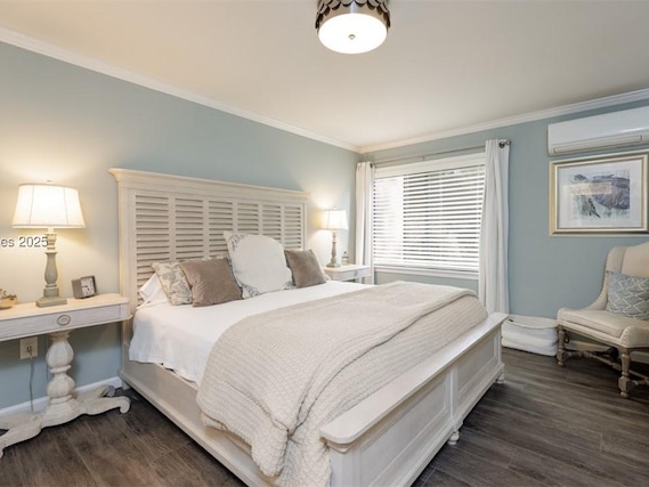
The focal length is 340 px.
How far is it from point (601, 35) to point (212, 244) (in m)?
3.27

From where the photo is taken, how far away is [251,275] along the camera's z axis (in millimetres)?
2802

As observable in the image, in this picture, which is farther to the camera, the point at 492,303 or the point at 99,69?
the point at 492,303

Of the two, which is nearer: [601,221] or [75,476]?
[75,476]

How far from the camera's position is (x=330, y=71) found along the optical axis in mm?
2656

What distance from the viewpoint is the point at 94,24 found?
6.81ft

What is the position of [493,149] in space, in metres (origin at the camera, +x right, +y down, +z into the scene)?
(1.88, -1.04, 3.80)

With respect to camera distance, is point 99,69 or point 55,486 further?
point 99,69

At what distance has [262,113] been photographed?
11.7ft

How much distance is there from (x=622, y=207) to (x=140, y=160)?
4306 millimetres

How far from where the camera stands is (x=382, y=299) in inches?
94.2

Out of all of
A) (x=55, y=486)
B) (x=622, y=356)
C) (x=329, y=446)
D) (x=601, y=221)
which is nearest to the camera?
(x=329, y=446)

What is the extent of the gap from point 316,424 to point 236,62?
2451mm

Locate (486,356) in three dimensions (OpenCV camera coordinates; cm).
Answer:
(118, 83, 249)

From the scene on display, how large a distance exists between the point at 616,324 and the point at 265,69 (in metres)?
3.32

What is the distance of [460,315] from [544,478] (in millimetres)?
933

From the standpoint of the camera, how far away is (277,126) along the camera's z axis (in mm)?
3829

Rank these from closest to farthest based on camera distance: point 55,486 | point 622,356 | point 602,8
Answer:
point 55,486 → point 602,8 → point 622,356

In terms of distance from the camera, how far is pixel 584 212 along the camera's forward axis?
3.37 metres

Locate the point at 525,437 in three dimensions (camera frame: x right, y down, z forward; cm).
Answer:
(117, 113, 199)

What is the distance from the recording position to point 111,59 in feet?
8.17

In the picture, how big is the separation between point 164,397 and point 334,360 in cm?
138

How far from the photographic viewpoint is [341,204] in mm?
4797
